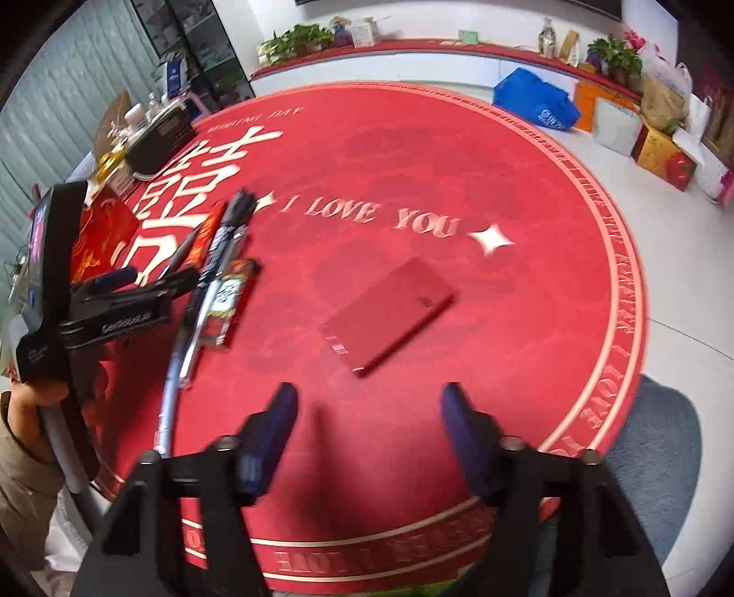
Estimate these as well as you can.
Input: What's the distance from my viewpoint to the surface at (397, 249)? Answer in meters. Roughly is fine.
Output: 0.18 m.
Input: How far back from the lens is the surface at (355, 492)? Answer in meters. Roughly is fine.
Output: 0.12 m.
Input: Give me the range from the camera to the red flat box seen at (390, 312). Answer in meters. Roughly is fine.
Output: 0.16 m.
